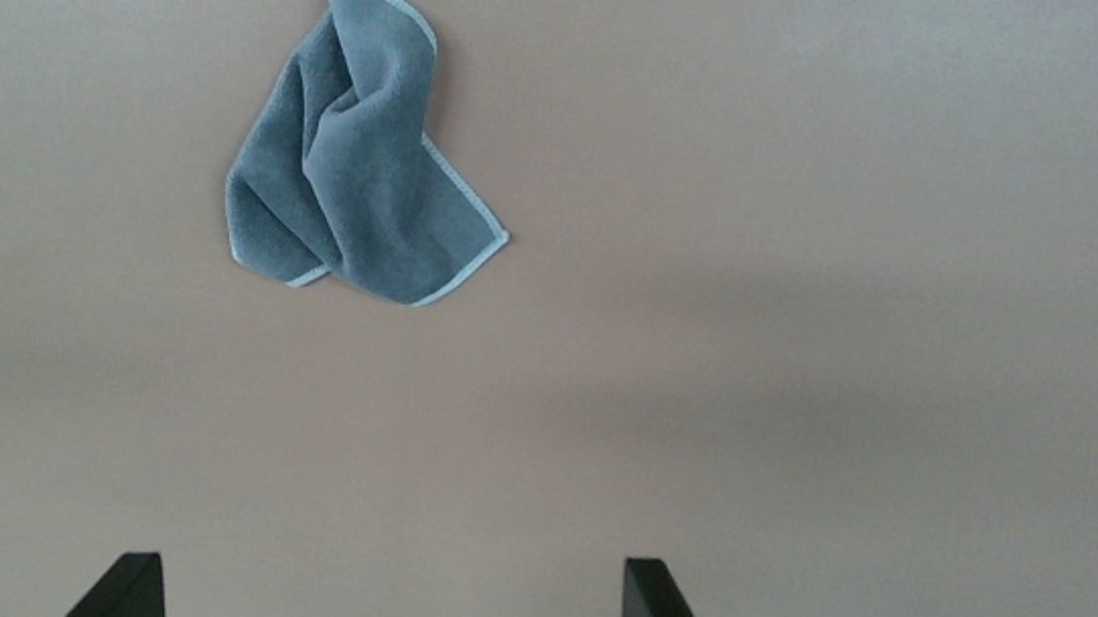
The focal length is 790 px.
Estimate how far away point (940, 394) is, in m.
0.561
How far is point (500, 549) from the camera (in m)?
0.599
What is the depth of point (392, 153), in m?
0.485
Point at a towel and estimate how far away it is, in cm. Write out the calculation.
Position in the image: (358, 177)
Edges: (269, 97), (498, 220)
Size in pixels = √((498 − 269)² + (220 − 97)²) = 260 px
Physical size ≈ 17.0 cm
Distance from the camera = focal length × physical size ÷ size in pixels = 790 × 17.0 ÷ 260 = 51.7 cm
